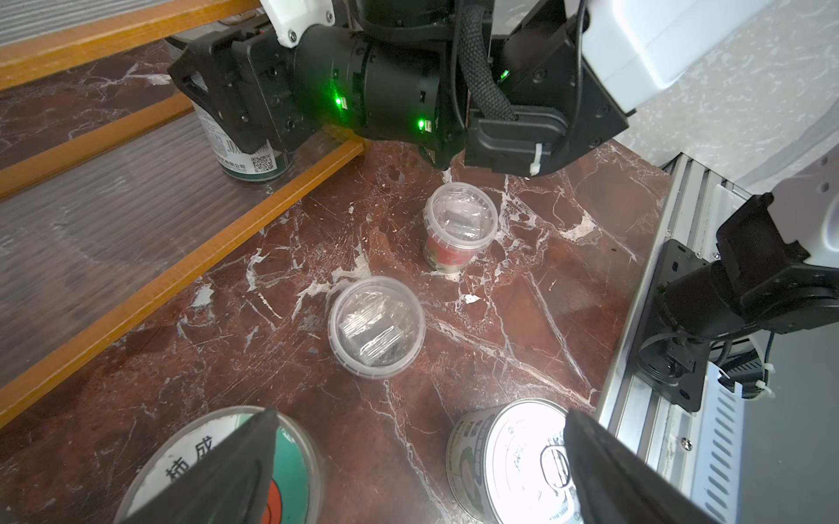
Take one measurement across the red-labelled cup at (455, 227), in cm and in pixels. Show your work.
Real span ≈ 6.6 cm
Edges: (426, 227), (497, 227)
Span in the image = 497 − 426 = 71 px
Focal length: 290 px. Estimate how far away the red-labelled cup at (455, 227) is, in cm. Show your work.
Distance = focal length × real span ÷ span in the image = 290 × 6.6 ÷ 71 = 27.0 cm
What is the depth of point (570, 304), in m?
0.325
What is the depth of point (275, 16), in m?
0.172
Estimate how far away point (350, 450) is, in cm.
22.6
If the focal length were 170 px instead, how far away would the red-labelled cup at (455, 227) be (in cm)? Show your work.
Distance = focal length × real span ÷ span in the image = 170 × 6.6 ÷ 71 = 15.8 cm
